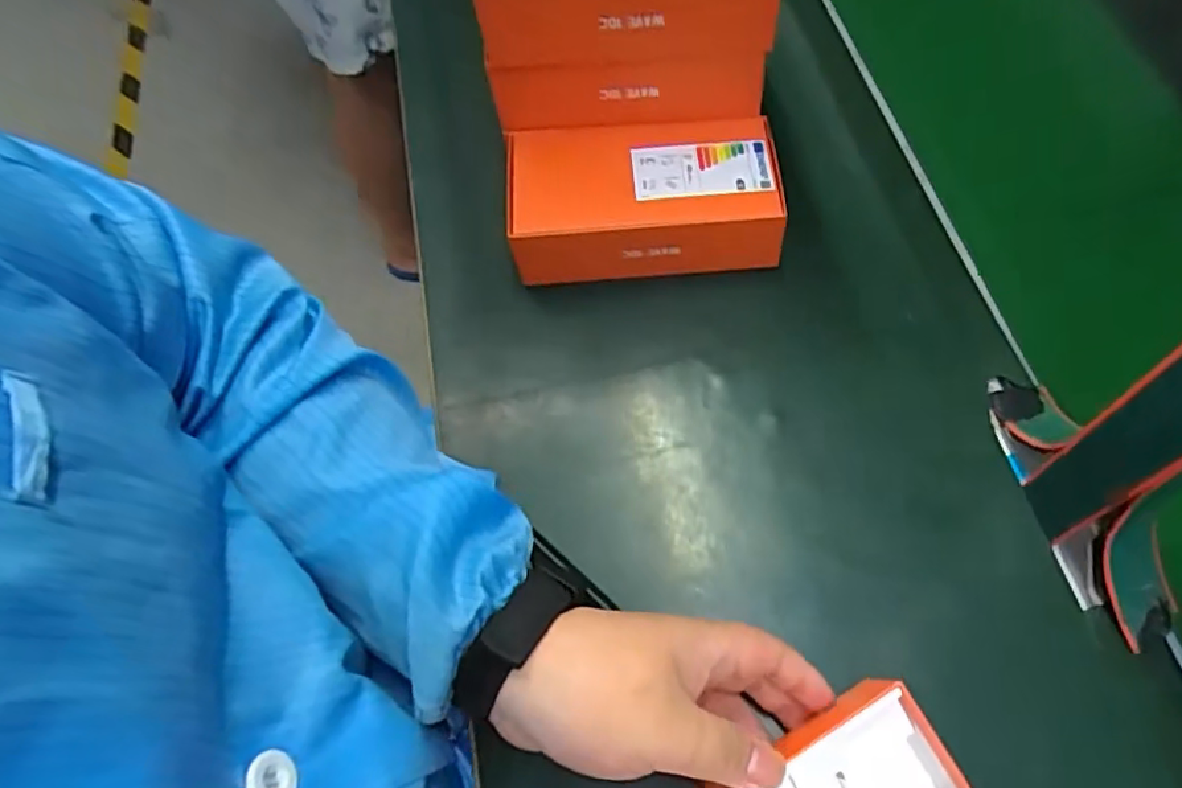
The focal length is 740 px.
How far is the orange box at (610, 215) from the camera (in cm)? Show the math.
Opposite edges: (505, 210), (785, 194)
Real size ≈ 20.2 cm
Size in pixels = sqrt((785 - 505)^2 + (210 - 194)^2) = 280 px
Distance = focal length * real size / size in pixels = 740 * 20.2 / 280 = 53.4 cm
